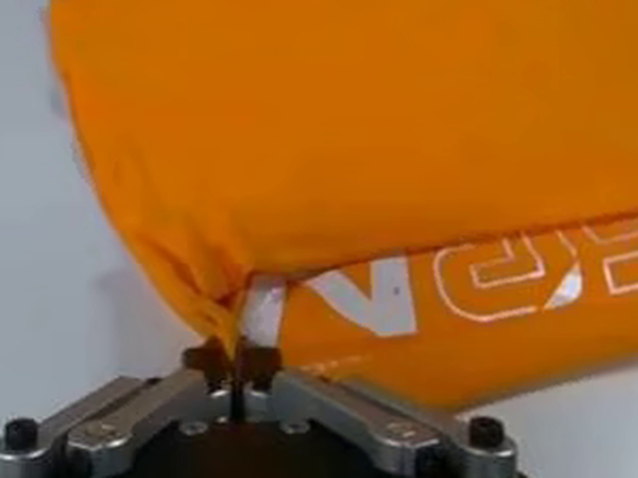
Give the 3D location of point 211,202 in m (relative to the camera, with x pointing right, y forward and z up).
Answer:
(-0.044, 0.279, 0.014)

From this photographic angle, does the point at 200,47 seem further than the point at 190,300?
Yes

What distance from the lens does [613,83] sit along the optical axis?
40.2 cm

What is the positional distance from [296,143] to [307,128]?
0.045ft

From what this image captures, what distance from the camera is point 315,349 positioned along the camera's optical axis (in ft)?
0.86

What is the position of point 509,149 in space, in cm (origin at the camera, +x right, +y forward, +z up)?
(8.4, 33.7, 4.1)

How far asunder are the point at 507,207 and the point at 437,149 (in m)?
0.04

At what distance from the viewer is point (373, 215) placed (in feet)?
0.94

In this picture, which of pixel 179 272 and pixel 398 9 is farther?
pixel 398 9

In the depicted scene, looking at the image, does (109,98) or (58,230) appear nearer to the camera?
(58,230)

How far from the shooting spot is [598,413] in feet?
0.83

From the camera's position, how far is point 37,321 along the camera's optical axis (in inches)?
9.38

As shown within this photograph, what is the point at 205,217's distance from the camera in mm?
271

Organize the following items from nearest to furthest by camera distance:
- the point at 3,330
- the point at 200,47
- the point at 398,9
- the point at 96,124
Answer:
the point at 3,330, the point at 96,124, the point at 200,47, the point at 398,9

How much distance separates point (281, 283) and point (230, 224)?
0.03 metres

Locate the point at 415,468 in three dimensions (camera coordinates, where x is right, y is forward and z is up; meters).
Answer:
(0.021, 0.170, -0.052)

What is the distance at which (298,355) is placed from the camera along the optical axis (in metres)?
0.26

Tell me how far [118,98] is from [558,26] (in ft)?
0.89

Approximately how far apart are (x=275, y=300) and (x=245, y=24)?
0.20 metres

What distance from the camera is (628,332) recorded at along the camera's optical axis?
0.894 ft

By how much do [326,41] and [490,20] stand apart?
105 millimetres

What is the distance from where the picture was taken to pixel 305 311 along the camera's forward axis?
0.27m

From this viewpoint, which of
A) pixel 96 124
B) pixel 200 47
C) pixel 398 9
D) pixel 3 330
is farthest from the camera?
pixel 398 9
